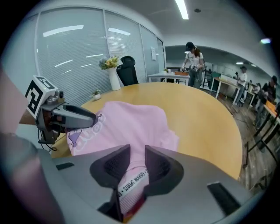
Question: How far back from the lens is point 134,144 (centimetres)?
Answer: 11.9 cm

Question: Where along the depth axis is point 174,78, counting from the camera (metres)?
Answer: 1.246 m

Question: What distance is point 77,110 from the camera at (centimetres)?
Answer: 16.4 cm

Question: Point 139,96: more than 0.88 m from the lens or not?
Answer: No

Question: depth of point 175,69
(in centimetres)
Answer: 288.0 cm

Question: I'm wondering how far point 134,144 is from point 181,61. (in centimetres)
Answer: 456.7 cm

